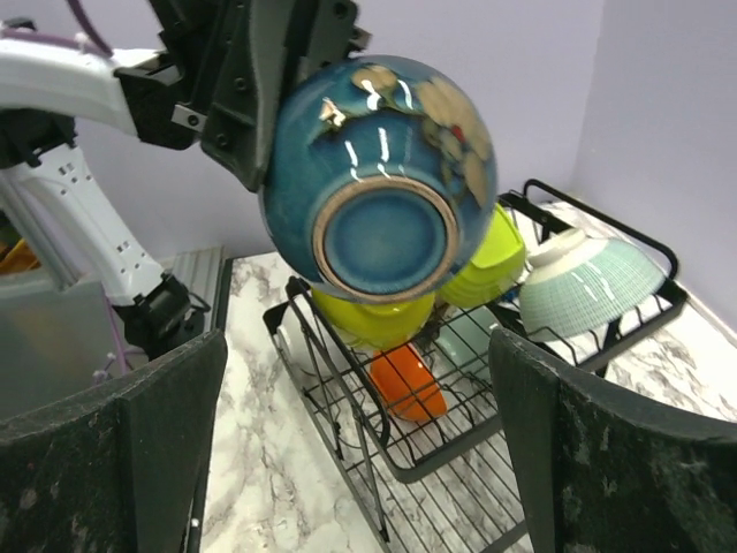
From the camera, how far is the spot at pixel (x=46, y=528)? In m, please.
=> 0.069 m
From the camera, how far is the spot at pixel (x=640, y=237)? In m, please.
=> 0.363 m
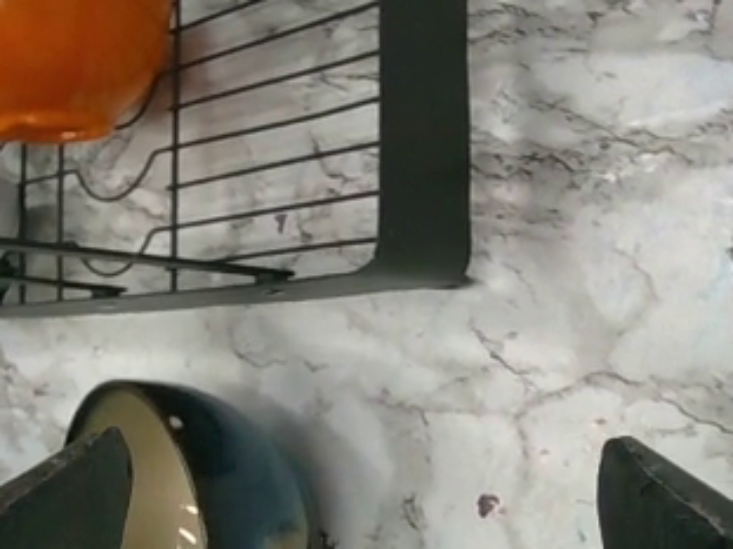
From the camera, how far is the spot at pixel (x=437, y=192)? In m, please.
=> 0.301 m
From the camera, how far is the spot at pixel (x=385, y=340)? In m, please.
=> 0.359 m
